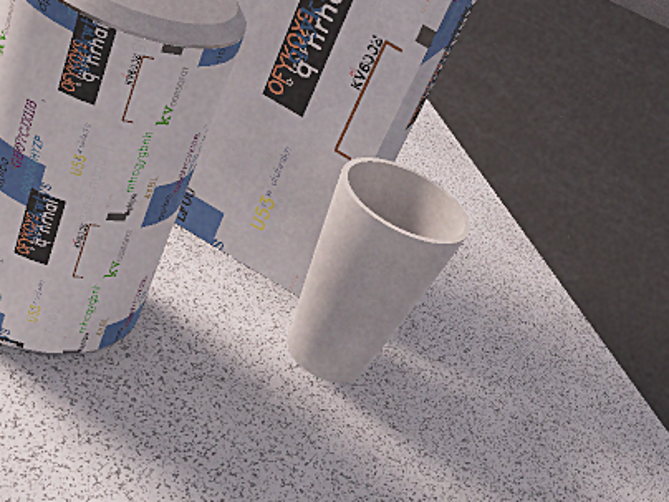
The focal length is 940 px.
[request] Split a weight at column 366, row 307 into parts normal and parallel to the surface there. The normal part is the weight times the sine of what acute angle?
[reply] 7 degrees
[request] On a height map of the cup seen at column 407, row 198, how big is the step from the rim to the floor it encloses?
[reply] 7.3 cm
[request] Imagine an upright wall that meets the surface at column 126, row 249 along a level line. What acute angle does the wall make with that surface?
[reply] 0 degrees
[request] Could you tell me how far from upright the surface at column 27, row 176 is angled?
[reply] 0 degrees
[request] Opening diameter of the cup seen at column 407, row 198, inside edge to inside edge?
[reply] 4.6 cm
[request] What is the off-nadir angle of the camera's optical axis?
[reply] 60 degrees
